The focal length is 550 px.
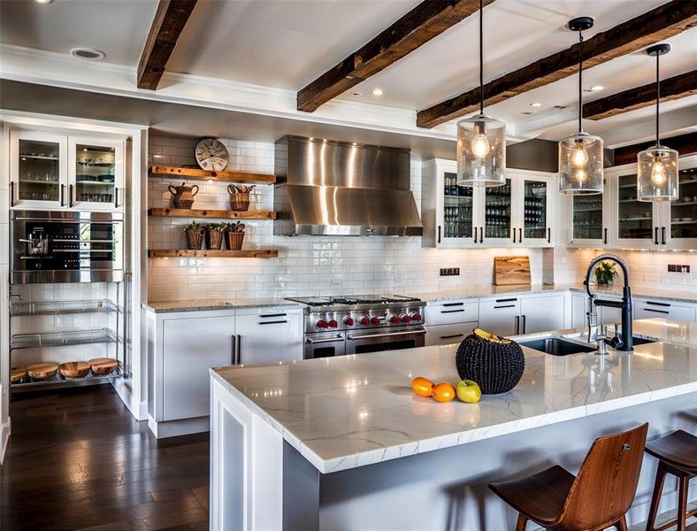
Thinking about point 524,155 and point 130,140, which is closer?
point 130,140

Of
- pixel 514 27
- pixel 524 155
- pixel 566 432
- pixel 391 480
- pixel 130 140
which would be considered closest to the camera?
pixel 391 480

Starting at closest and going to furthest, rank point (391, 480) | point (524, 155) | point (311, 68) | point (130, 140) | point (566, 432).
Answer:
point (391, 480) < point (566, 432) < point (311, 68) < point (130, 140) < point (524, 155)

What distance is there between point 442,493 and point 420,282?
154 inches

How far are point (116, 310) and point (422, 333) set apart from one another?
280 cm

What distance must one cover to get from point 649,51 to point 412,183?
2.76m

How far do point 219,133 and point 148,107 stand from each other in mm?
875

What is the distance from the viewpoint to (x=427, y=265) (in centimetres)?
603

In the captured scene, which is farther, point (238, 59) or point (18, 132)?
point (18, 132)

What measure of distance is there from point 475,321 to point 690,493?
8.34 feet

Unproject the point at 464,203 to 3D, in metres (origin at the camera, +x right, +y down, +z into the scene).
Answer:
(1.24, -0.66, 5.85)

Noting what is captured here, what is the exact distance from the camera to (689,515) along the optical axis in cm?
262

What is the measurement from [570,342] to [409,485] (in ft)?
5.23

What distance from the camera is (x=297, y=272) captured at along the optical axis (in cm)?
536

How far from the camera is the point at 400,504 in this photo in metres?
2.05

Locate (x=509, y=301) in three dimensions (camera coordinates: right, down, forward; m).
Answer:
(1.66, 0.37, 5.67)

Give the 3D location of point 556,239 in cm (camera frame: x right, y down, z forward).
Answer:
(248, -31, 651)

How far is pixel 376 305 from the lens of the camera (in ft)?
15.6

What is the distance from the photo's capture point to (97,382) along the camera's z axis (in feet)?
17.9

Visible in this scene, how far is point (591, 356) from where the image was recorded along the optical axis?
273cm

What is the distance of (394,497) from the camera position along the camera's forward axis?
6.68 ft

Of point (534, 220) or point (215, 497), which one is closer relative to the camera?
point (215, 497)

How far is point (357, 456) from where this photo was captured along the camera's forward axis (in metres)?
1.47
